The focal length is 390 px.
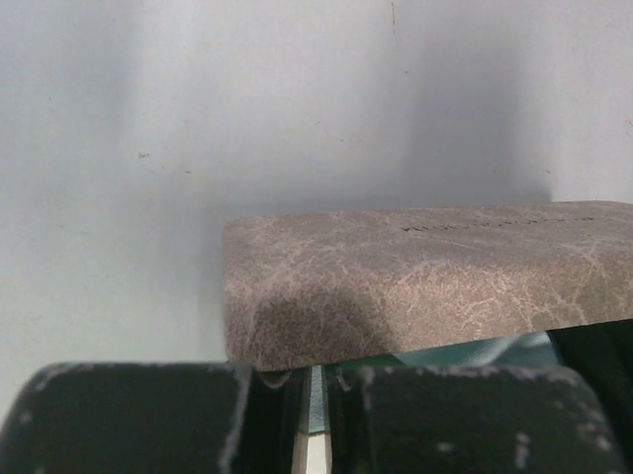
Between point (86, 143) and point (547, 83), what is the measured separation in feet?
0.640

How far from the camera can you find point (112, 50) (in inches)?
5.21

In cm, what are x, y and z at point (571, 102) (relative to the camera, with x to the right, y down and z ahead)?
(11.9, -6.5, 18.1)

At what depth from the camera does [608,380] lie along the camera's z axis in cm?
12.2

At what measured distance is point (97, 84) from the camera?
0.132 metres

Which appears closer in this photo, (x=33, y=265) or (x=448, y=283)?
(x=448, y=283)

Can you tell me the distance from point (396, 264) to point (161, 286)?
9.8 cm

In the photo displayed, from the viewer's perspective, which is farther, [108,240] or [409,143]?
[409,143]

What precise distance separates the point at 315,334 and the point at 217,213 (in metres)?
0.088

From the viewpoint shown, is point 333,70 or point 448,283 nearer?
point 448,283

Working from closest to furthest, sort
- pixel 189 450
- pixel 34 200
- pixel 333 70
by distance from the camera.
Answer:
1. pixel 189 450
2. pixel 34 200
3. pixel 333 70

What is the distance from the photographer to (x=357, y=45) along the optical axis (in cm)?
15.4

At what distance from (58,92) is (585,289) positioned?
0.164 metres

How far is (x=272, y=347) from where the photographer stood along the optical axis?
6.7 centimetres

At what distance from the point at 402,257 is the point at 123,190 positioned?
105 mm

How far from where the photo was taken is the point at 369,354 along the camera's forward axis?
0.238 ft

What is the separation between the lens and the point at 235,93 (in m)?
0.143

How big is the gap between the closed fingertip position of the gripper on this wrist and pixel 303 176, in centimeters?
4.3

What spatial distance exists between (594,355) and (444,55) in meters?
0.128

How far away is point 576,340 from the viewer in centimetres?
13.4

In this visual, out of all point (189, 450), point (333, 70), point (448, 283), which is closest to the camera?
point (189, 450)

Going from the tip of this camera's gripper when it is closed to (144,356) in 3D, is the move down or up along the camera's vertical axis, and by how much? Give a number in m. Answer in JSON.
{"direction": "down", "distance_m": 0.025}

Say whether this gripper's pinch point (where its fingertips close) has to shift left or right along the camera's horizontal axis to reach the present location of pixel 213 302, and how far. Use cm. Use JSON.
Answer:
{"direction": "left", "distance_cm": 3.8}

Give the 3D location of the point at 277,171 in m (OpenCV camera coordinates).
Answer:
(-0.016, -0.026, 0.149)

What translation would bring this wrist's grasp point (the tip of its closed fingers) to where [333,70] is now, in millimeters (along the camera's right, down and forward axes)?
(7, -85, 3)

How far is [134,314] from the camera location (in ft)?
0.456

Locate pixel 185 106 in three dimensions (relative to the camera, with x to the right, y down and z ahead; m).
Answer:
(-0.049, -0.048, 0.139)
